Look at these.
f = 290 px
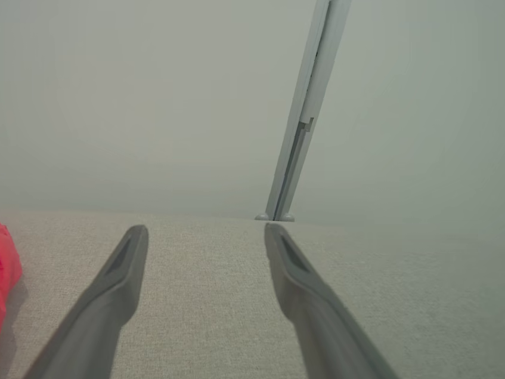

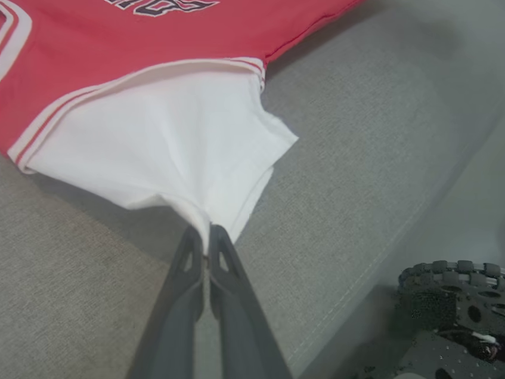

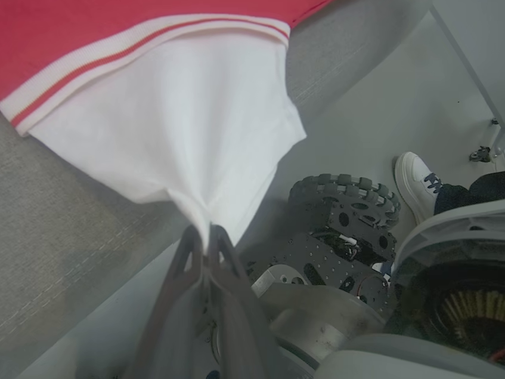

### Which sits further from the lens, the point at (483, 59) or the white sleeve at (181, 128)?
the point at (483, 59)

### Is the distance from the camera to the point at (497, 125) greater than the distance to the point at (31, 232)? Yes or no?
yes

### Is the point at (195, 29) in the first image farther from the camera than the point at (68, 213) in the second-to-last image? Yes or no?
yes

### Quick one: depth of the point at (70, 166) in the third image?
about 5.4 inches

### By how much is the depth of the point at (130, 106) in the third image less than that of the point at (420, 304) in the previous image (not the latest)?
15.6 inches

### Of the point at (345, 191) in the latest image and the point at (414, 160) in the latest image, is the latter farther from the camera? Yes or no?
yes

